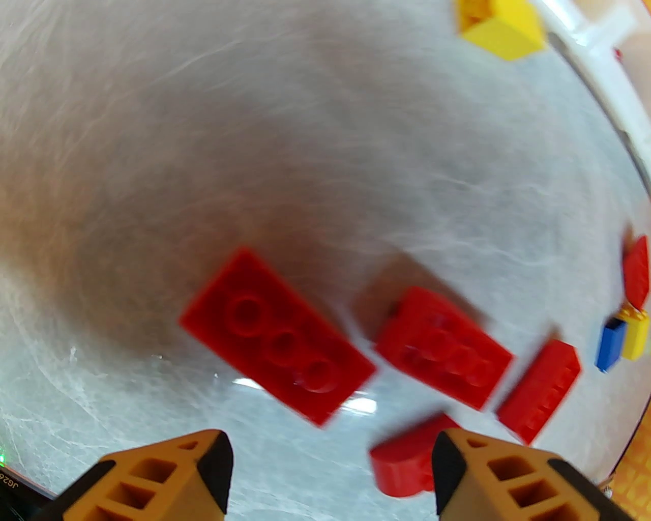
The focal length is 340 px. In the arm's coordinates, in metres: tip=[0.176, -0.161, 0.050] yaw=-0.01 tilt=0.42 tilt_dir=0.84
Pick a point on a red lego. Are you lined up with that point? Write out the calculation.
Red lego: at (249, 317)
Where the gripper would land: (288, 399)
Offset right in the image ≈ -0.010 m
Offset up in the image ≈ 0.029 m
Image right, in the arm's axes = (cos(yaw), sin(yaw)) = (cos(-0.01), sin(-0.01)) = (1.000, -0.010)
Image up, in the arm's axes = (-sin(yaw), cos(yaw)) = (0.010, 1.000)
Move = offset right * image right + offset up * image up = -0.010 * (1.000, -0.010) + 0.029 * (0.010, 1.000) = (-0.010, 0.029) m
New position = tip + move = (0.176, -0.161) + (-0.010, 0.029) = (0.166, -0.132) m
Length of the move = sqrt((-0.010)^2 + 0.029^2) = 0.031 m
Lined up (within 0.02 m)? 0.031 >= 0.02, so no
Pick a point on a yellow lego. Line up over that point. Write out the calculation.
Yellow lego: at (507, 28)
Where the gripper would land: (288, 399)
Offset right in the image ≈ 0.100 m
Offset up in the image ≈ 0.158 m
Image right, in the arm's axes = (cos(yaw), sin(yaw)) = (cos(-0.01), sin(-0.01)) = (1.000, -0.010)
Image up, in the arm's axes = (-sin(yaw), cos(yaw)) = (0.010, 1.000)
Move = offset right * image right + offset up * image up = 0.100 * (1.000, -0.010) + 0.158 * (0.010, 1.000) = (0.102, 0.157) m
New position = tip + move = (0.176, -0.161) + (0.102, 0.157) = (0.278, -0.004) m
Length of the move = sqrt(0.102^2 + 0.157^2) = 0.187 m
Lined up before moving (within 0.02 m)? 0.187 >= 0.02, so no
